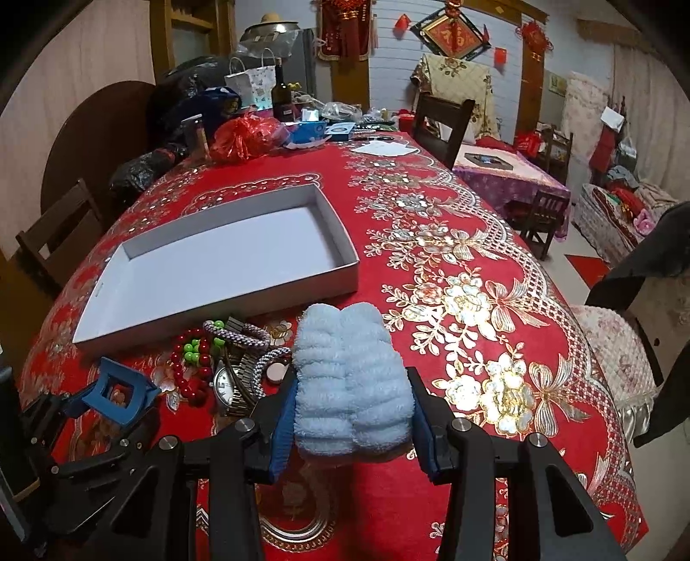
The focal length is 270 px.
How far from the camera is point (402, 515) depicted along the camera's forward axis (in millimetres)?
123

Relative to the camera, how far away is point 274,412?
0.270ft

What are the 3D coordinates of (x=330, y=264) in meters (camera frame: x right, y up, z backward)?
(-0.017, 0.045, -0.280)

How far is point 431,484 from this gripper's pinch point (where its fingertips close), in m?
0.092

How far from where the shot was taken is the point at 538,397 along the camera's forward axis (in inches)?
6.48

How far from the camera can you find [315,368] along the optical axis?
0.348 feet

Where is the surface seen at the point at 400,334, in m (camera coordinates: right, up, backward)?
(0.044, -0.023, -0.218)

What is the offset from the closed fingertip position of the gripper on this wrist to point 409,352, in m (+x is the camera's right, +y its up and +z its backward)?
(0.049, 0.000, -0.076)

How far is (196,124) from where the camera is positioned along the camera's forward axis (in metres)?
0.595

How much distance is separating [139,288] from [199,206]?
0.229m

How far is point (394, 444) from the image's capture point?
8.7cm

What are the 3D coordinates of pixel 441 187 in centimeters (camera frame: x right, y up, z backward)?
(17.1, 21.5, -42.6)

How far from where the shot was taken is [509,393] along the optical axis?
172 mm

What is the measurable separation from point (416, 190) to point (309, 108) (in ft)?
2.350

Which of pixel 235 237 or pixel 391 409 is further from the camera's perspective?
pixel 235 237

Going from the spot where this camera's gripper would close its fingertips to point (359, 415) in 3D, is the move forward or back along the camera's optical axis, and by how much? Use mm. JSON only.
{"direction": "back", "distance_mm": 38}

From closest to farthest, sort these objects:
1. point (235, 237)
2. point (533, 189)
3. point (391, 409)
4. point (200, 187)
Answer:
point (391, 409), point (235, 237), point (200, 187), point (533, 189)

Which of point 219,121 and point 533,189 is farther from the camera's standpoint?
point 533,189

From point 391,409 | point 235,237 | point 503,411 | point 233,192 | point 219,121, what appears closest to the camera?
point 391,409

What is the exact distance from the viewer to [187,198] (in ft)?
1.577

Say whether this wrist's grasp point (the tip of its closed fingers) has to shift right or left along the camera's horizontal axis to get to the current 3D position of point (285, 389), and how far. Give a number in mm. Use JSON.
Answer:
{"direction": "left", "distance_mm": 25}

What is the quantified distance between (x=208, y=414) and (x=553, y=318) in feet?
1.090

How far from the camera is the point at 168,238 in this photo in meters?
0.339

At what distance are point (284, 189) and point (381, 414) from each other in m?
0.355

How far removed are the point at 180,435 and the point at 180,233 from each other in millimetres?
309

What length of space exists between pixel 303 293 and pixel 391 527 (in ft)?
0.639
